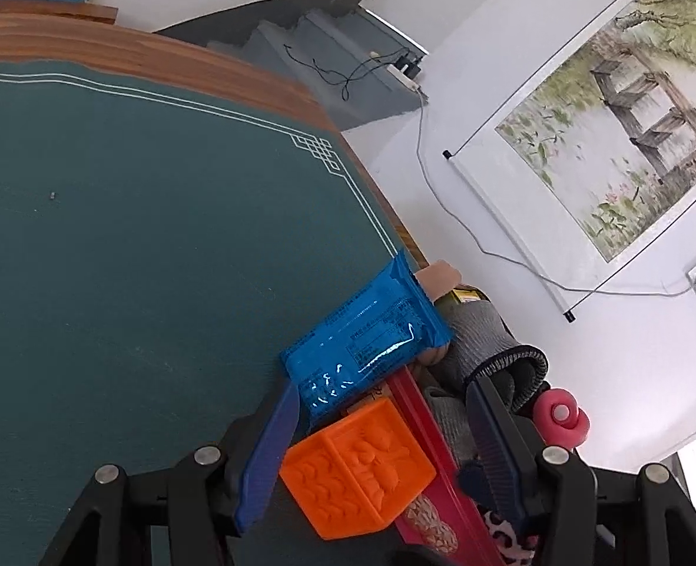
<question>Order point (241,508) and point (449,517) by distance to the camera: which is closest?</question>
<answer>point (241,508)</answer>
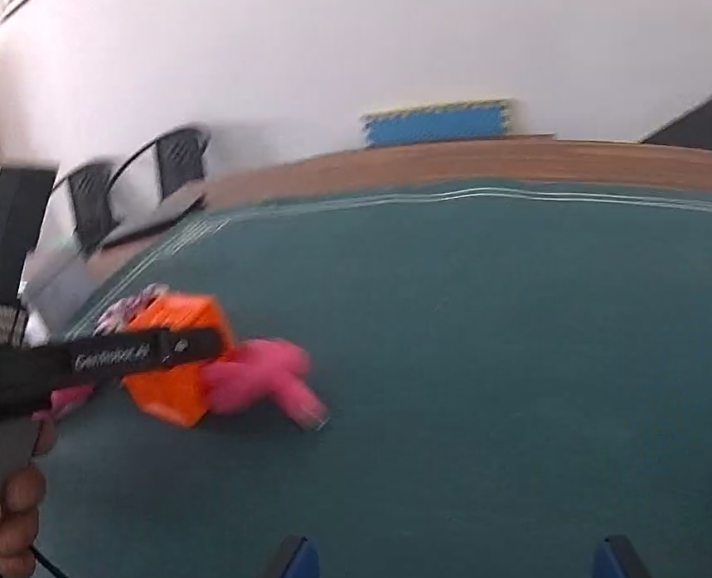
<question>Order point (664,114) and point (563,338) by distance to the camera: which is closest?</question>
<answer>point (563,338)</answer>
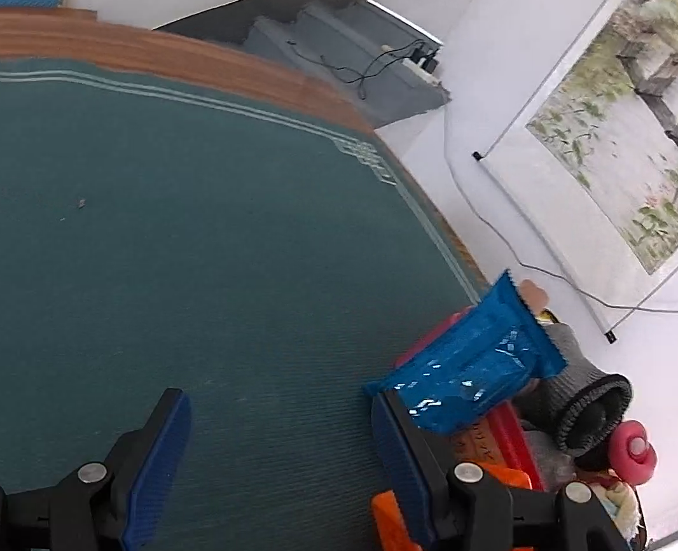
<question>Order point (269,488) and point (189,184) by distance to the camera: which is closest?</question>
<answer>point (269,488)</answer>
